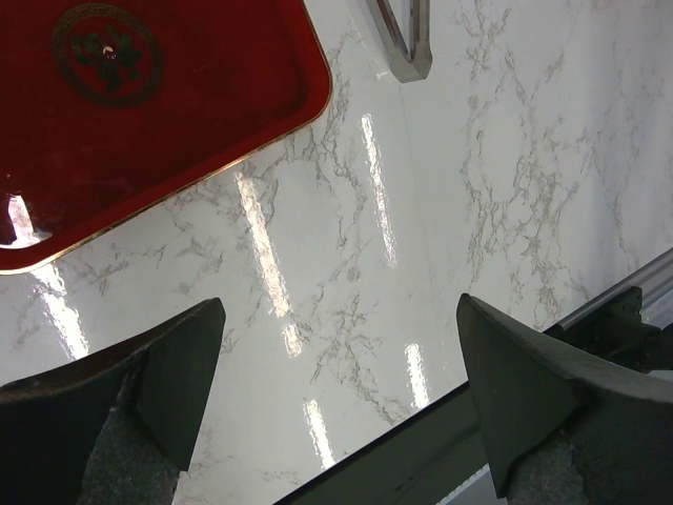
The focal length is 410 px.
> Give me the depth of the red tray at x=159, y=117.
9.9 in
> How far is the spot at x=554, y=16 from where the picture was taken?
16.1 in
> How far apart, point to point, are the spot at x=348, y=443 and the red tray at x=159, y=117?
12.2 in
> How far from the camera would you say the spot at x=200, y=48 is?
10.0 in
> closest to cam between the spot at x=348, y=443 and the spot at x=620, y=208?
The spot at x=348, y=443
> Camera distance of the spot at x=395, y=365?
15.3 in
